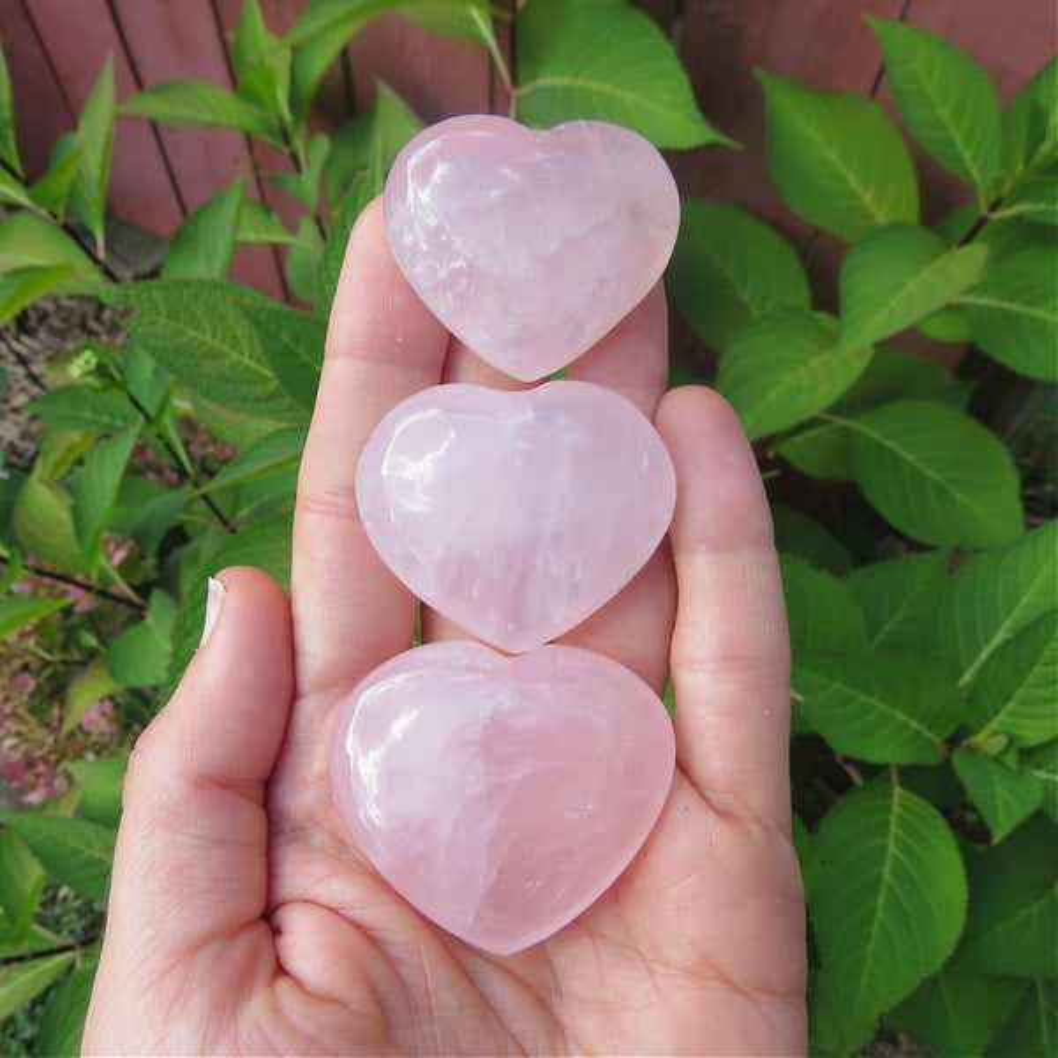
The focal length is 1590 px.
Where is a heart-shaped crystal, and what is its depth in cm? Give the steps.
Location: (501, 783)
Opposite edges: (335, 787), (670, 780)
Size in pixels = √((670 - 335)² + (787 - 780)²) = 335 px
Real size ≈ 5.4 cm
Depth = focal length × real size / size in pixels = 1590 × 5.4 / 335 = 25.6 cm
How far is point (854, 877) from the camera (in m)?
0.29
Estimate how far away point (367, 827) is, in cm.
25.3
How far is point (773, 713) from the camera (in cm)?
26.1
